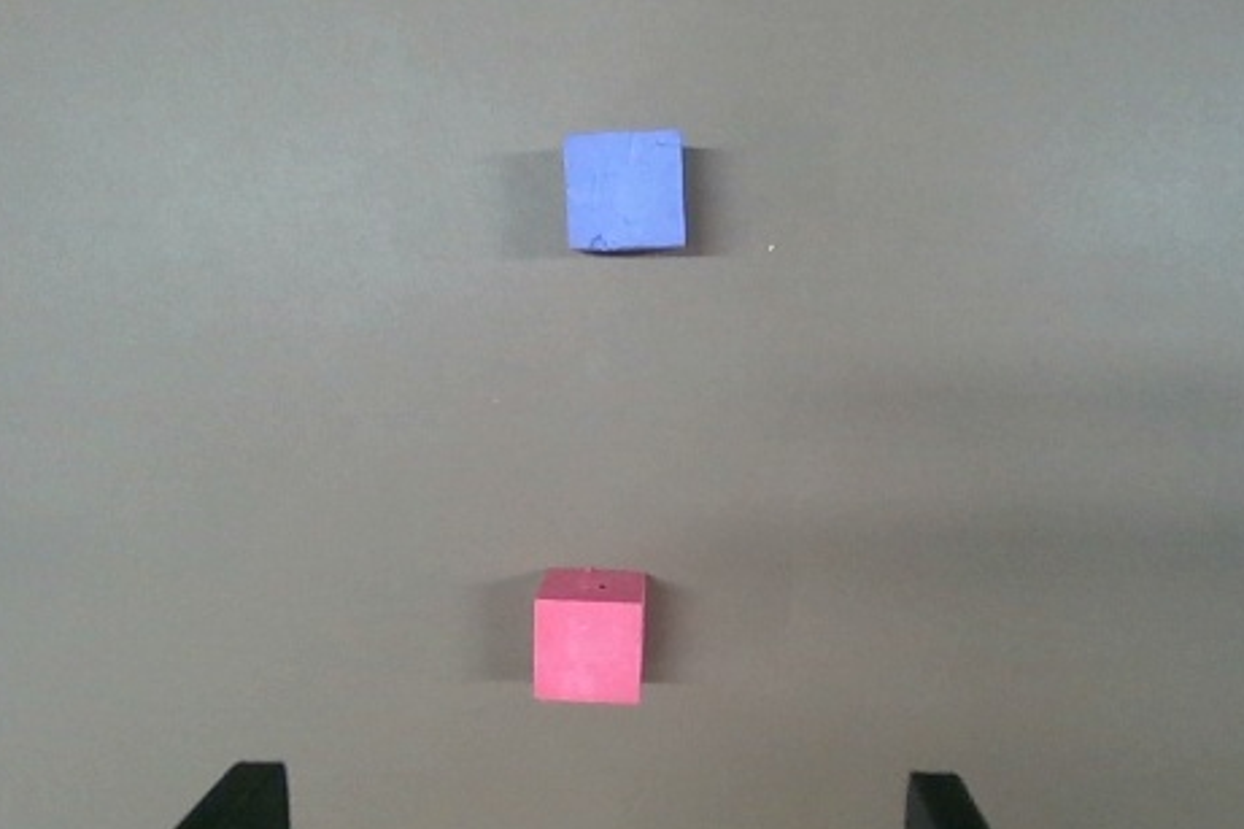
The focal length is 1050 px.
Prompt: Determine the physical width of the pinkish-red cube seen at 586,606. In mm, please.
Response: 60 mm

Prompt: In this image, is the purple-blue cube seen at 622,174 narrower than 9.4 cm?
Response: Yes

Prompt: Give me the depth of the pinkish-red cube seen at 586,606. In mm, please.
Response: 579 mm

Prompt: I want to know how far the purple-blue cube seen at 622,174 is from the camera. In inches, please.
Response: 21.4 in

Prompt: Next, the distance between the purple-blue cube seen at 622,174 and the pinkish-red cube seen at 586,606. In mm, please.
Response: 234 mm

